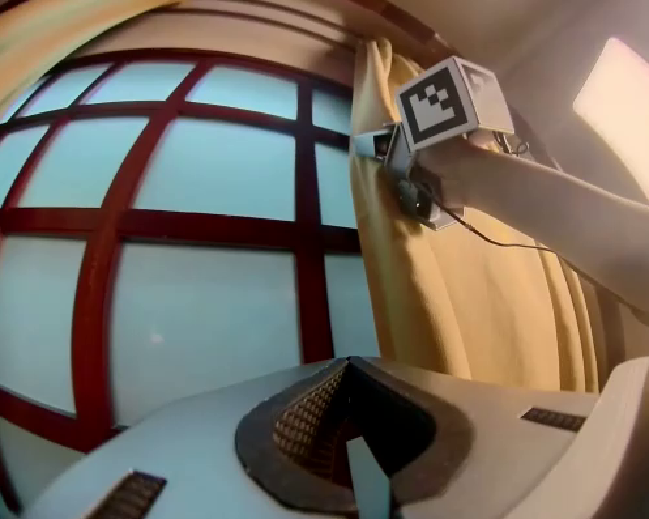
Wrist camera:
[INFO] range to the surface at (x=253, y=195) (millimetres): 294
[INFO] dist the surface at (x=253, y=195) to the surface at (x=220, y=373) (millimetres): 248
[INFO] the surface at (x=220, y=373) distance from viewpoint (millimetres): 201
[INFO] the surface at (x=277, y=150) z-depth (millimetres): 341
